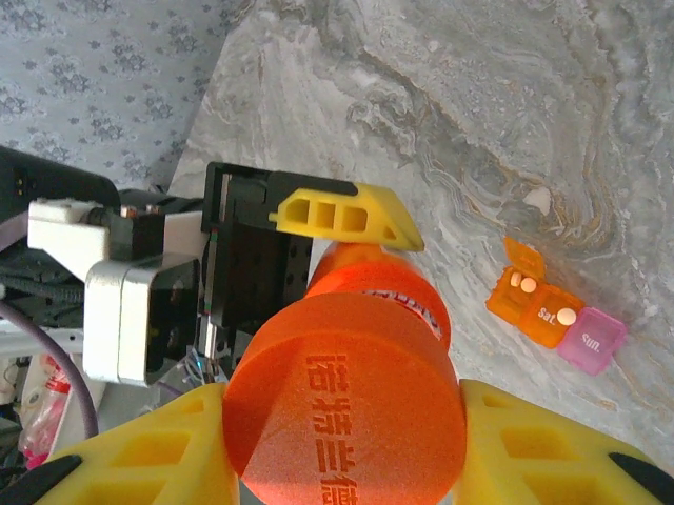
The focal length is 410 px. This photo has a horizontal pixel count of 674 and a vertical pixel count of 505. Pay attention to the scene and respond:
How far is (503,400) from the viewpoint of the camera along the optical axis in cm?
7.8

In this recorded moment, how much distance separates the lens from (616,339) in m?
0.260

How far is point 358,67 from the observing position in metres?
0.440

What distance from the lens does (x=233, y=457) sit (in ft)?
0.206

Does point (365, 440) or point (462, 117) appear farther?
point (462, 117)

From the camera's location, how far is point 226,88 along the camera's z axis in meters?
0.603

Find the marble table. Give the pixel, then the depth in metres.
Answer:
(442, 126), 0.371 metres

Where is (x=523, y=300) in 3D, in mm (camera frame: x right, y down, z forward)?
(134, 34, 297)

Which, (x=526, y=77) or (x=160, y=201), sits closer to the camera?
(x=160, y=201)

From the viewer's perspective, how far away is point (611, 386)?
0.276 m

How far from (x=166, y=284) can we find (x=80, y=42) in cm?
60.1

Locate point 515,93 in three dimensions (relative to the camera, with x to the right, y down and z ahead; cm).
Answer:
(14.3, -12.9, 33.0)

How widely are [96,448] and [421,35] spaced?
0.422 metres

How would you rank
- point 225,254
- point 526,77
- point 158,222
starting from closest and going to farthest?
point 158,222 < point 225,254 < point 526,77

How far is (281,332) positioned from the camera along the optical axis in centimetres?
7.6

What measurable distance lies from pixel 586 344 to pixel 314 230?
209 mm

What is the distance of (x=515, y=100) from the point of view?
33.0 centimetres

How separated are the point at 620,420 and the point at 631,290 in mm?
87
